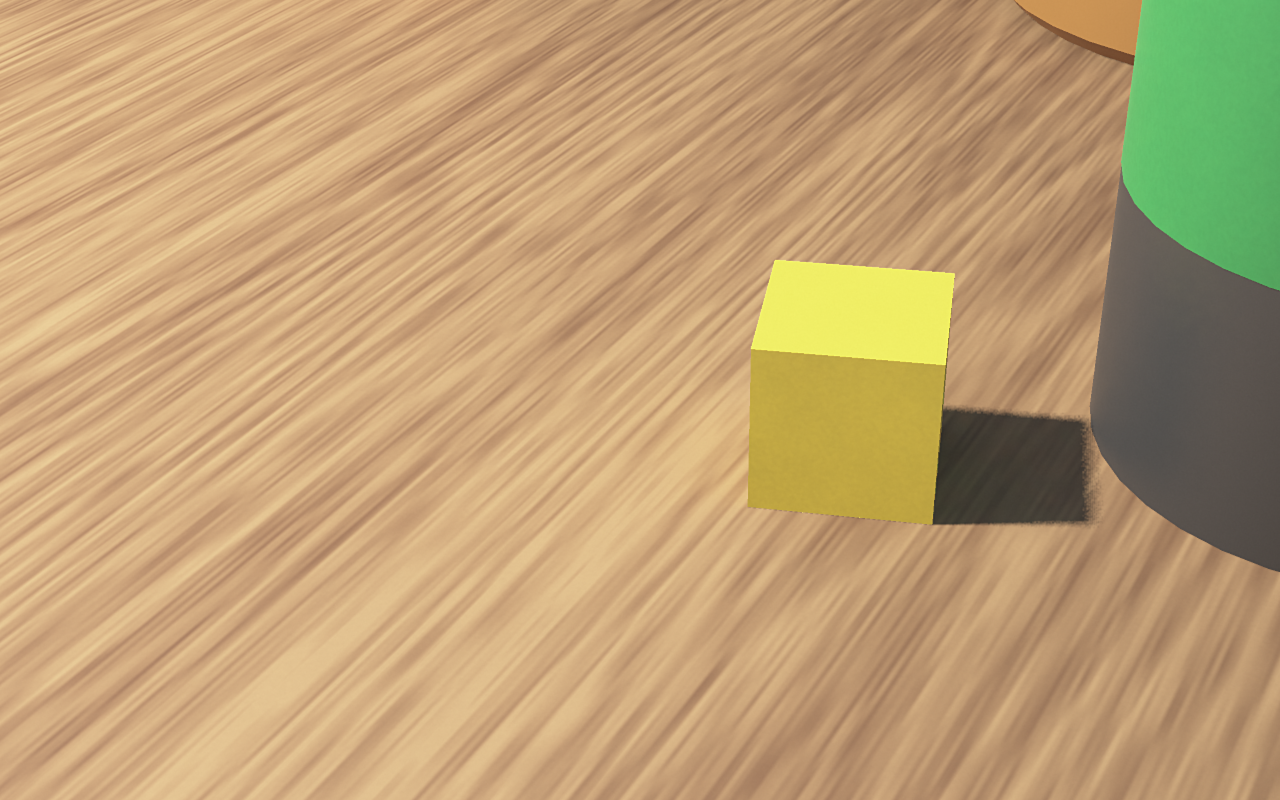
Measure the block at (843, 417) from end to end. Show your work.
Physical size ≈ 3.5 cm
Opposite edges: (835, 514), (856, 266)
Size in the image = √((856 − 835)² + (514 − 266)²) = 249 px
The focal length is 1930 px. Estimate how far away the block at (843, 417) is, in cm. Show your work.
Depth = focal length × physical size / size in the image = 1930 × 3.5 / 249 = 27.1 cm
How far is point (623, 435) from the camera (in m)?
0.28
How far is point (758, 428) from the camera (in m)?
0.26
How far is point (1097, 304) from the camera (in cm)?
31.5
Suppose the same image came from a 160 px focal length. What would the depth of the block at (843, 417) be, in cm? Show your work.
Depth = focal length × physical size / size in the image = 160 × 3.5 / 249 = 2.2 cm
